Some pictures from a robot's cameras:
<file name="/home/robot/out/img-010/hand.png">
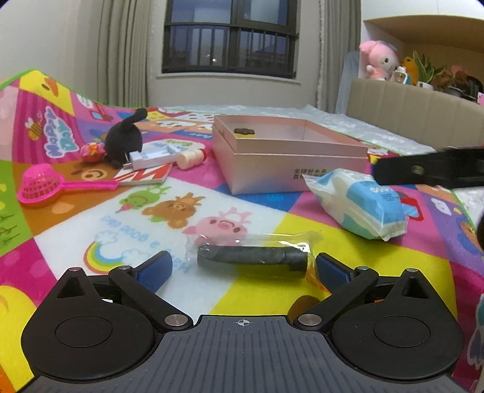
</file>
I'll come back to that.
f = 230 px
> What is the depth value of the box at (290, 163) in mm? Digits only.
263
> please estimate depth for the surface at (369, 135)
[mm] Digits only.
798
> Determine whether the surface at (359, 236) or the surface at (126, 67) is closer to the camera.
surface at (359, 236)
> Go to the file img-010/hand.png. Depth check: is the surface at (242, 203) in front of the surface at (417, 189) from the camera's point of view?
Yes.
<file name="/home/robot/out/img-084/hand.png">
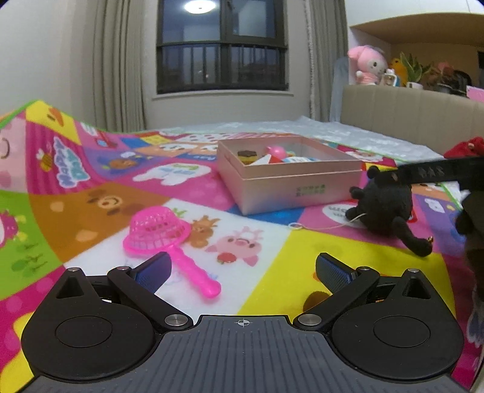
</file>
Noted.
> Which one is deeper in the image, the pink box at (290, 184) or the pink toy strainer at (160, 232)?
pink box
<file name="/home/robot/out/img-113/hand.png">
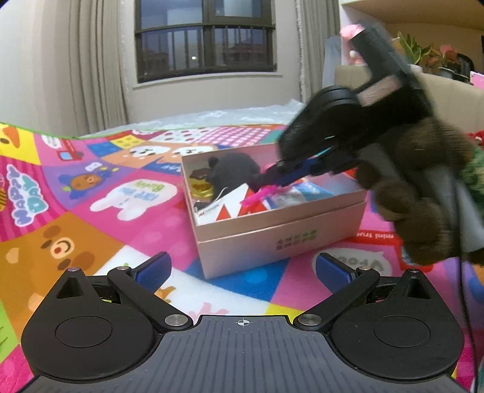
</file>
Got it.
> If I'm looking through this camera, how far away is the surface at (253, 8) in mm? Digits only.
1706
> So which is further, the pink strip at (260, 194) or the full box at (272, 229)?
pink strip
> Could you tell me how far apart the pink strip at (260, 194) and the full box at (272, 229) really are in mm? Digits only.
57
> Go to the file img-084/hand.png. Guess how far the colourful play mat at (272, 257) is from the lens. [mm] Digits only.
214
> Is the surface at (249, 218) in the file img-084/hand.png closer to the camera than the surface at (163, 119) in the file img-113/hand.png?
Yes.
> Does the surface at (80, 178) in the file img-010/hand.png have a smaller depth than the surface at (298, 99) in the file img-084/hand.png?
Yes.
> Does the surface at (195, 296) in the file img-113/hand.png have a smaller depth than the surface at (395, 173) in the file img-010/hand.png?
No.
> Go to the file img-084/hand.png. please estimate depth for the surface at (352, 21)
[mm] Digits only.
1243
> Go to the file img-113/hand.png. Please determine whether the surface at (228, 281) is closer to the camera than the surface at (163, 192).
Yes.
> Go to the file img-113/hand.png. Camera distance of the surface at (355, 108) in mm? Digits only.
130
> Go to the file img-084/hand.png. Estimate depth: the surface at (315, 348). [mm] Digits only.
48
